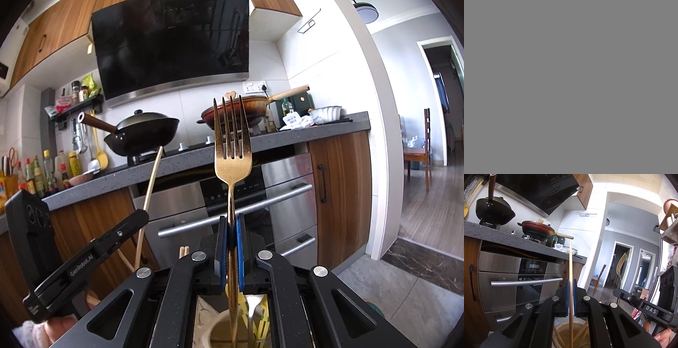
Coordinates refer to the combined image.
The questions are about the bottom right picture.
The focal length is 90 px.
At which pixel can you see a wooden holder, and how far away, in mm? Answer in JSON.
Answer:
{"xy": [566, 329], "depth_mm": 117}

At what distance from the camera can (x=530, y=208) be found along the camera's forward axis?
778 mm

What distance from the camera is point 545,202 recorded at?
2.624 ft

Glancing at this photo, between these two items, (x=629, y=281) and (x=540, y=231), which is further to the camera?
(x=629, y=281)

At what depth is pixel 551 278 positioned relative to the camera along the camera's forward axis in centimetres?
58.6

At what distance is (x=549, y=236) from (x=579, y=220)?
0.677 meters

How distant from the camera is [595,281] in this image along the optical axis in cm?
220.7

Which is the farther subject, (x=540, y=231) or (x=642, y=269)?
(x=642, y=269)

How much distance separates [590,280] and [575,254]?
1.408 ft

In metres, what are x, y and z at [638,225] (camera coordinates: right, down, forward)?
(2.475, -1.286, 2.177)

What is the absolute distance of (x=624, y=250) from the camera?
12.886 feet

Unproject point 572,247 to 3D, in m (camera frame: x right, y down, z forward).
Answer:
(0.023, -0.190, 1.183)

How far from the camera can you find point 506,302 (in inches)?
11.73

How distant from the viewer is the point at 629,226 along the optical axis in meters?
2.583

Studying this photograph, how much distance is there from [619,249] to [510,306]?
4.757m

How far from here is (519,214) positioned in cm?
70.3

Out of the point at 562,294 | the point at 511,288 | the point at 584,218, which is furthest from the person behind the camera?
the point at 584,218

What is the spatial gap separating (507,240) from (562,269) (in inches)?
19.58
